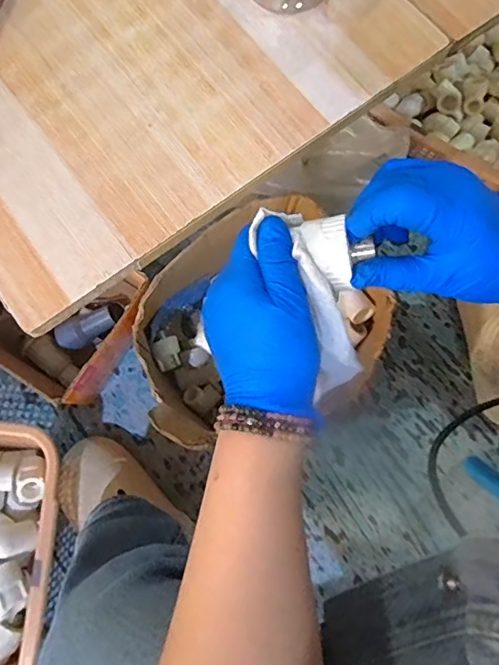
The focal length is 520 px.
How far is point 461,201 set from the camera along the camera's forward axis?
0.957 ft

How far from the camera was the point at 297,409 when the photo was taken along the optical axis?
29.3 centimetres

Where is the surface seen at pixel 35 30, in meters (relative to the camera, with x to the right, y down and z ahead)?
(-0.152, -0.215, 0.334)

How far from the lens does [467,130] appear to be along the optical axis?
820 mm

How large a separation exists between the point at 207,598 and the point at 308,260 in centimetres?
17.9

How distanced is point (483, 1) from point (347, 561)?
2.174 feet

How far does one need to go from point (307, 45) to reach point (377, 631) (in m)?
0.377

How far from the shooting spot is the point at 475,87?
32.54 inches

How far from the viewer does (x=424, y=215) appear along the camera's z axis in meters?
0.276

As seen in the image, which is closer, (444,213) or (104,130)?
(444,213)

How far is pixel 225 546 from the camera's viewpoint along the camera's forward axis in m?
0.272

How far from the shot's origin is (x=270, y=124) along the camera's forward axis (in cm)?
33.4

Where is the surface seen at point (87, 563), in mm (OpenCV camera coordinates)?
(-134, 186, 438)

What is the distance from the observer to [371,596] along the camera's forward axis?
0.345 meters

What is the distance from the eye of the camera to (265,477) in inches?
11.15

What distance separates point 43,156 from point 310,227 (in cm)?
18.0

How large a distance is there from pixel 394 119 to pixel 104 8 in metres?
0.505

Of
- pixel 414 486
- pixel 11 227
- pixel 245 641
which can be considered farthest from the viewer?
pixel 414 486

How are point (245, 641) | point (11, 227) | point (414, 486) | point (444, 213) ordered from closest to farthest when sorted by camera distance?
point (245, 641) → point (444, 213) → point (11, 227) → point (414, 486)

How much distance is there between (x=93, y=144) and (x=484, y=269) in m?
0.251

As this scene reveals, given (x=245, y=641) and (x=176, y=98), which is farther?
(x=176, y=98)

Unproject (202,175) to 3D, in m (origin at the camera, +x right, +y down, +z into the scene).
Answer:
(-0.030, -0.102, 0.325)
